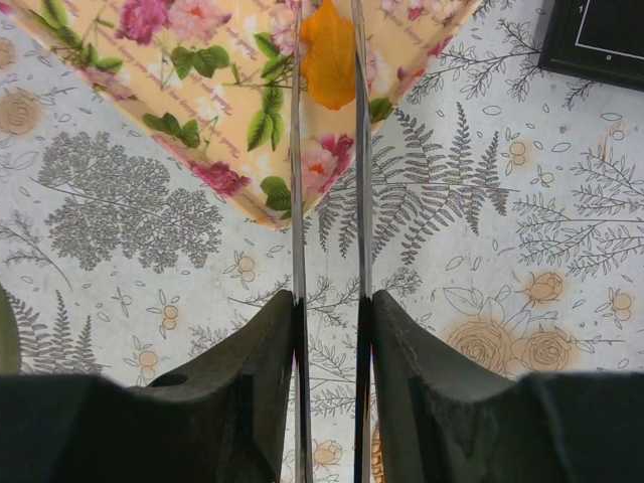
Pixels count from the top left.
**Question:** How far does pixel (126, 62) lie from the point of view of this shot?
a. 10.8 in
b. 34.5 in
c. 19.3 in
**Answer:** a

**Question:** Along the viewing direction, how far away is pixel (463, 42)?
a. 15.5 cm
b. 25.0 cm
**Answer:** b

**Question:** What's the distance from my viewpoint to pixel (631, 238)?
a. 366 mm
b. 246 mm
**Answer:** b

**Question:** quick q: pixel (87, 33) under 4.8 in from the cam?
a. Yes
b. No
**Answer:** b

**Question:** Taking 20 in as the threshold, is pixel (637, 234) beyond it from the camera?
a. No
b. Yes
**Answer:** a

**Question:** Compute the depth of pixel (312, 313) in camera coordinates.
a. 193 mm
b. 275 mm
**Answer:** b

